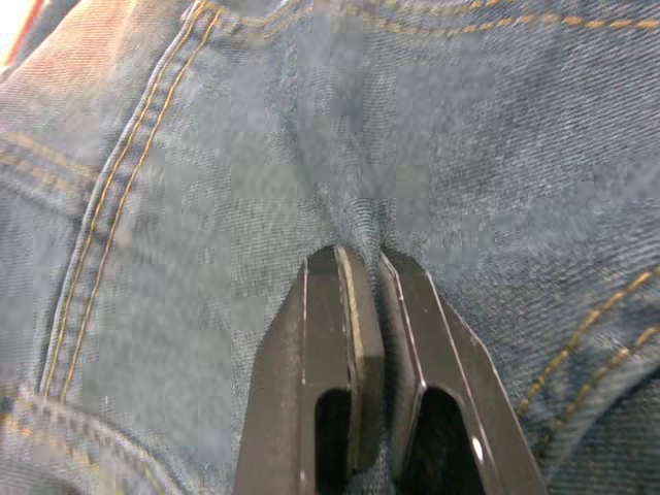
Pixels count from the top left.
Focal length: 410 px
Operator: how far away is point (273, 174) from the camera in this shot
Give it in m.
Robot: 0.106 metres.
Operator: How far from point (102, 245) is point (233, 385) in m?
Robot: 0.059 metres.
Operator: distance camera point (40, 480)
Give it in m.
Robot: 0.109 metres.
